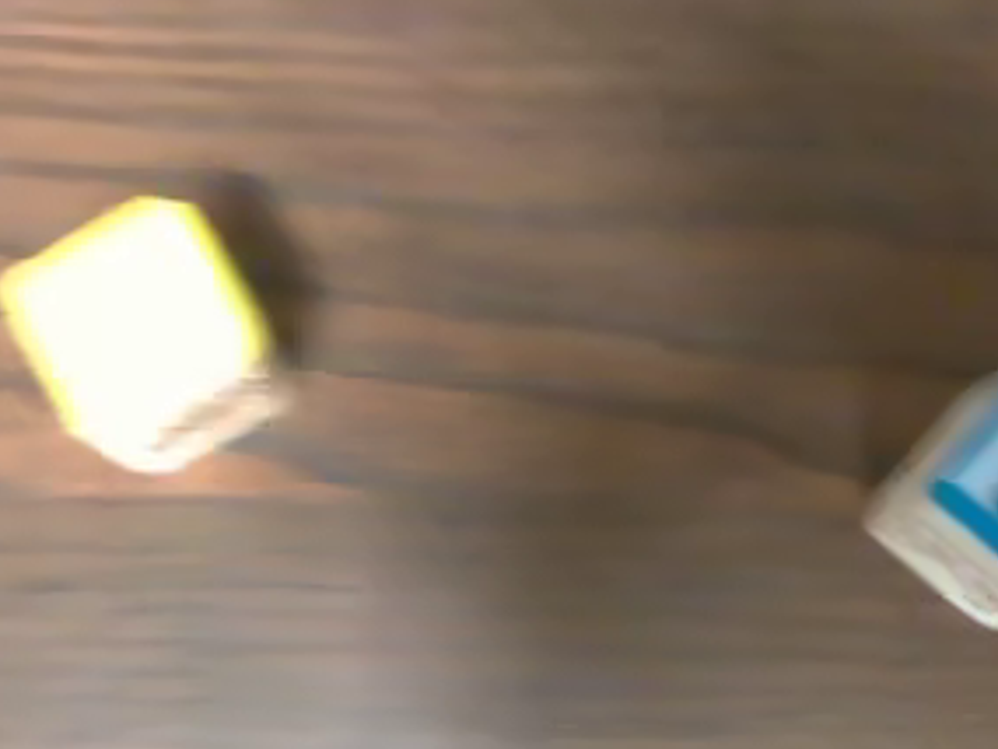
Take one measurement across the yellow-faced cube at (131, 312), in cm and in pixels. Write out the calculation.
Real size ~ 4.1 cm
Edges: (85, 229), (208, 449)
Size in pixels = sqrt((208 - 85)**2 + (449 - 229)**2) = 252 px
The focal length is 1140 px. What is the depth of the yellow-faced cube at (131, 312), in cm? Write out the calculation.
Distance from the camera = focal length * real size / size in pixels = 1140 * 4.1 / 252 = 18.5 cm
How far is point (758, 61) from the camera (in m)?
0.209
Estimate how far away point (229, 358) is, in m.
0.176
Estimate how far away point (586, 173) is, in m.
0.208
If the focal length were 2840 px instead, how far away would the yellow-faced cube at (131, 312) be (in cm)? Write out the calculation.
Distance from the camera = focal length * real size / size in pixels = 2840 * 4.1 / 252 = 46.2 cm
